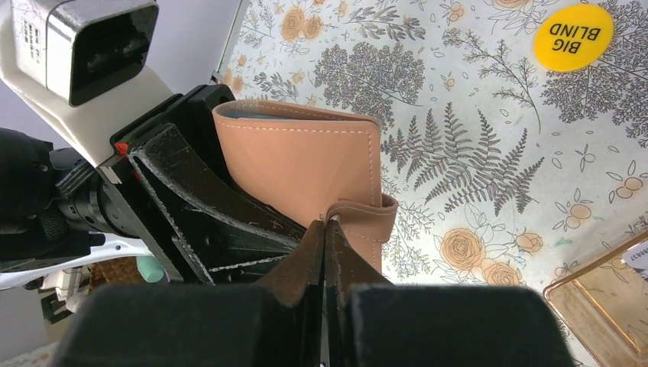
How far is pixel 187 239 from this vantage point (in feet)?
0.533

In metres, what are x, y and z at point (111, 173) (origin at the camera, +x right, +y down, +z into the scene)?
(-0.092, -0.006, 0.139)

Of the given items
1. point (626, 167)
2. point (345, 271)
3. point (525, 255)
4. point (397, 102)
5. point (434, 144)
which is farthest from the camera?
point (397, 102)

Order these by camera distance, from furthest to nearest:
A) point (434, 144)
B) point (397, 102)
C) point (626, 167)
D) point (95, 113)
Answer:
point (397, 102) → point (434, 144) → point (626, 167) → point (95, 113)

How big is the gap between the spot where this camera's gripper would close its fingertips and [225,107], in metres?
0.071

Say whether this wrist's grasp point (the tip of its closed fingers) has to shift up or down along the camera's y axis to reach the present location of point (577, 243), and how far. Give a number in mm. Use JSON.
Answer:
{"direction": "down", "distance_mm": 26}

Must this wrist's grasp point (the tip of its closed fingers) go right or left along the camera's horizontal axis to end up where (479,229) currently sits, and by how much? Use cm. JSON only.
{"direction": "right", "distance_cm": 14.0}

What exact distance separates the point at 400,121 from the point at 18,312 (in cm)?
251.2

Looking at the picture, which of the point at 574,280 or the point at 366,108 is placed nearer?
the point at 574,280

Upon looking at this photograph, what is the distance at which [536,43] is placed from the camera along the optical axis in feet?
0.884

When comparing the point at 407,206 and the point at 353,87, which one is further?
the point at 353,87

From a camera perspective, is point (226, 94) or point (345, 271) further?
point (226, 94)

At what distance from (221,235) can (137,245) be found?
0.259 m

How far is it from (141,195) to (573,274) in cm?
30.6

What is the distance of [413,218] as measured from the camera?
0.343m

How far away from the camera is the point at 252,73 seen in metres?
0.514

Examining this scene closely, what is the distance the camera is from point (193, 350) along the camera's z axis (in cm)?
3.0

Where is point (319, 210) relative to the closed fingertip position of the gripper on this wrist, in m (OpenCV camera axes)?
(-0.003, -0.008, 0.001)

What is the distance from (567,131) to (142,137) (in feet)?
0.967

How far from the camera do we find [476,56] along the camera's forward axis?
0.302 meters

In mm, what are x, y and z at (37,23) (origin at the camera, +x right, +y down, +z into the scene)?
(-99, -56, 112)

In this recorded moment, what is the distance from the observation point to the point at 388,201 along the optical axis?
149 mm

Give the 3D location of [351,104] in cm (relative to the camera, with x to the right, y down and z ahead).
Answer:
(2.9, -9.9, 39.3)

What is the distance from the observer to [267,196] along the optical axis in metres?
0.157

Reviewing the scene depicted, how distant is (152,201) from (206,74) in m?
0.570

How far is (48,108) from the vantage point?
0.127m

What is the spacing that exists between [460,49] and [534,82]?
0.075 m
